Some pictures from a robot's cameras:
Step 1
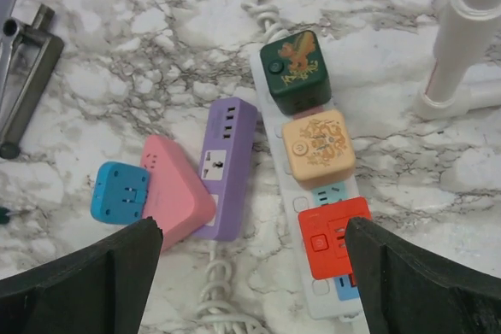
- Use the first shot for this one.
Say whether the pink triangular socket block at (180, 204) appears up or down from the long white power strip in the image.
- Up
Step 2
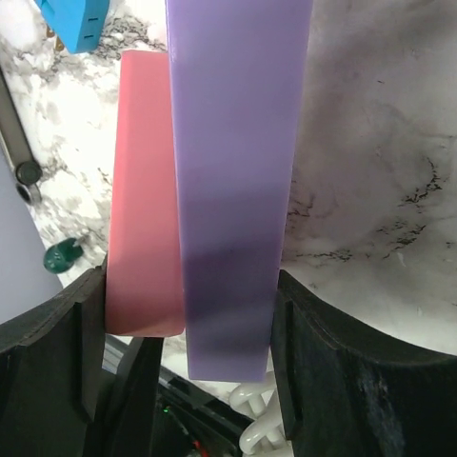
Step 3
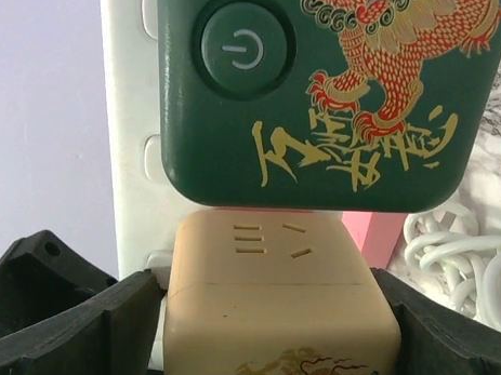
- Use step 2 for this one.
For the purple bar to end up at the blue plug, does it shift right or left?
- Left
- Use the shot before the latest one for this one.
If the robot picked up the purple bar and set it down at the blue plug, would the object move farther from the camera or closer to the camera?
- Farther
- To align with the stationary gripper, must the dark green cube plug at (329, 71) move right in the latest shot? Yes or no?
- No
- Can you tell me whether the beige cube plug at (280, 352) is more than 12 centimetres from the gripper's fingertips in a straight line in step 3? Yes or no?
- No
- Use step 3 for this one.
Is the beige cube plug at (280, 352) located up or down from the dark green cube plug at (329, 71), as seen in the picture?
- Down
